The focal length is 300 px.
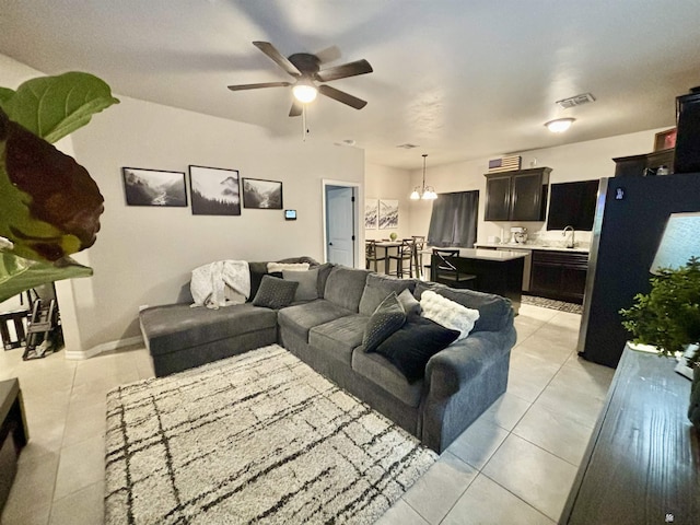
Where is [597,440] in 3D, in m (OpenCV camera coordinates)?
(0.84, 0.60, 1.03)

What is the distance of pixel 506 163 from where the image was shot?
17.8 ft

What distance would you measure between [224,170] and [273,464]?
3131 mm

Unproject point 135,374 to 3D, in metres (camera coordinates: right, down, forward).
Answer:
(-1.87, 0.97, 2.62)

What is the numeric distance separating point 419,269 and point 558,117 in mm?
3683

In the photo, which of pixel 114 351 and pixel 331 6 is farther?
pixel 114 351

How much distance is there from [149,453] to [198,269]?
1.97 m

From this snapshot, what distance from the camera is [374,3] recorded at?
1748 mm

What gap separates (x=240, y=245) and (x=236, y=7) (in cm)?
256

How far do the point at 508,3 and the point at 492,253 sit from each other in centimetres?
298

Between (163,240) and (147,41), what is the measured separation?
1884 mm

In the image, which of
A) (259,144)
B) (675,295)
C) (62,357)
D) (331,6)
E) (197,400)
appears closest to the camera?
(675,295)

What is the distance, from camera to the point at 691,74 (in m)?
2.52

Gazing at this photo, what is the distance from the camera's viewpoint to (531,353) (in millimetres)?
2990

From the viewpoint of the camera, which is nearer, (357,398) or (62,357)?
(357,398)

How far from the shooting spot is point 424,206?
7.24 metres

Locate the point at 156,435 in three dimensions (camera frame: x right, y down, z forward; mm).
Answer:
(-1206, 1083, 1888)

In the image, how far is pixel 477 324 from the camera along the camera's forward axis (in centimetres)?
215

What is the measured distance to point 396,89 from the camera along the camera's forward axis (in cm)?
279

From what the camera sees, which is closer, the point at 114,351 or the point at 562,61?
the point at 562,61

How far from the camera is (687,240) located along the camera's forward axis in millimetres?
1142

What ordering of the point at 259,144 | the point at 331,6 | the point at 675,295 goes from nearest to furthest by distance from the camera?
the point at 675,295
the point at 331,6
the point at 259,144

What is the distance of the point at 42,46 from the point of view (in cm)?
211
